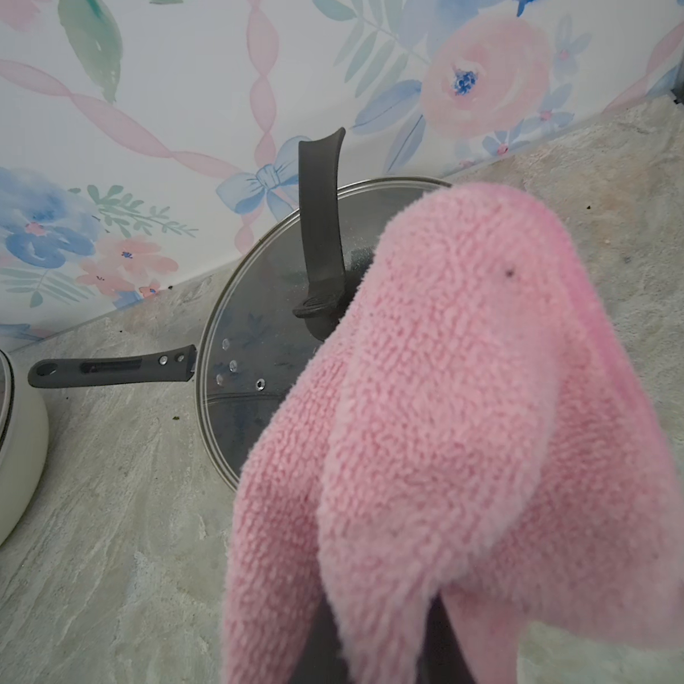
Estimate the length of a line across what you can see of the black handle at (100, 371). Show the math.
Real span ≈ 16.9 cm
Edge pixels: (28, 379), (195, 362)
Span in the image = √((195 - 28)² + (379 - 362)²) = 168 px
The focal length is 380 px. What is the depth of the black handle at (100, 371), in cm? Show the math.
Distance = focal length · real span / span in the image = 380 · 16.9 / 168 = 38.2 cm
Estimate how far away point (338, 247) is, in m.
0.296
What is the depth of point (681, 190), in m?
0.394
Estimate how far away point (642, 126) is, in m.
0.438
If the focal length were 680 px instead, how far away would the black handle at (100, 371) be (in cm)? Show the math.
Distance = focal length · real span / span in the image = 680 · 16.9 / 168 = 68.4 cm
